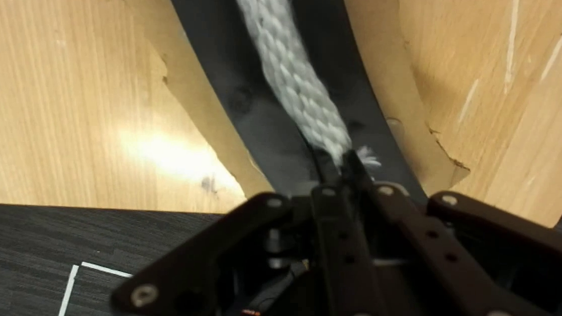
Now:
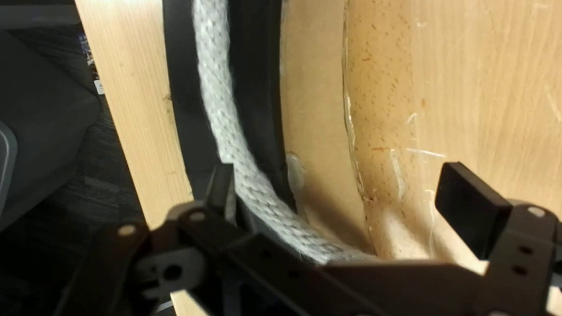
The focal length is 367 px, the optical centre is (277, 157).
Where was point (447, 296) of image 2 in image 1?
on the gripper
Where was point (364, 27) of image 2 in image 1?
out of view
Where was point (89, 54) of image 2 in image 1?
out of view
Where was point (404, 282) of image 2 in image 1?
on the gripper
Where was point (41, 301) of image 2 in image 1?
out of view
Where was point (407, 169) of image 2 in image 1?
out of view
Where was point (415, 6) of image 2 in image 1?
out of view
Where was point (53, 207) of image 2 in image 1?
out of view
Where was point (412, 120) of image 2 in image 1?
out of view
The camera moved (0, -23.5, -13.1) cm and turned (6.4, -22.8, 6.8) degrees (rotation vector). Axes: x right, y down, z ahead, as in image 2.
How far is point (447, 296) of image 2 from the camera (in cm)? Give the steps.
Match in image 1: it moves with the camera, so can't triangulate
Depth by eye ≈ 8.5 cm
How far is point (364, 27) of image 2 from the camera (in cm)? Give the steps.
Match in image 1: out of view, so can't triangulate
Depth by eye ≈ 24.7 cm
